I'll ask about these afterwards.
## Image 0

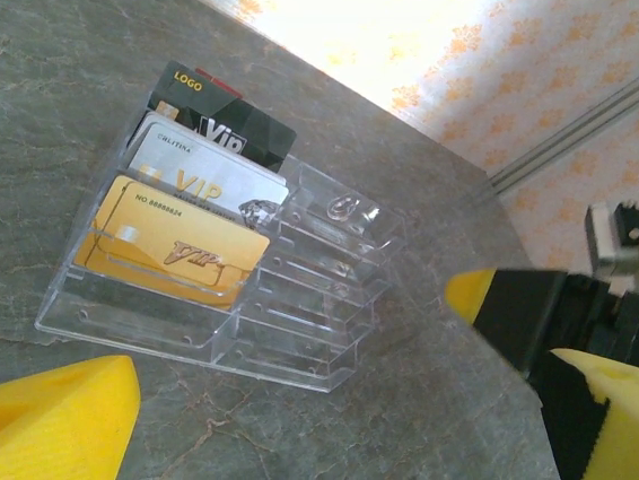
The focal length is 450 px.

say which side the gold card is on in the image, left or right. left
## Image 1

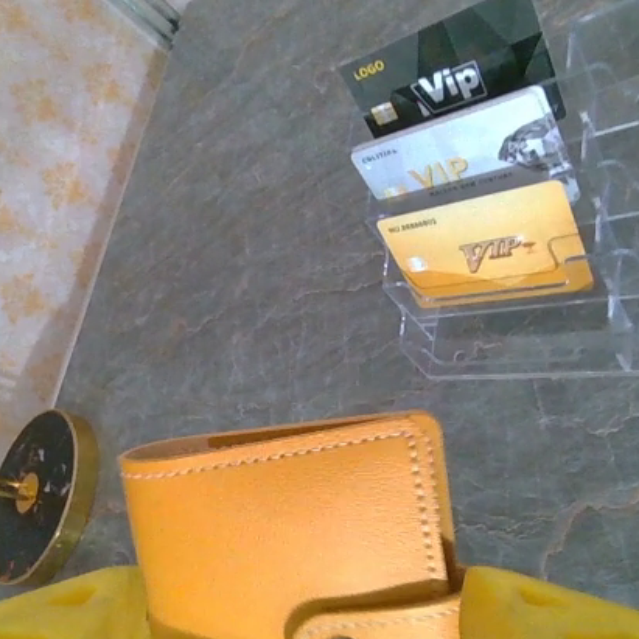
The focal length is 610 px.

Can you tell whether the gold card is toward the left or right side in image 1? right
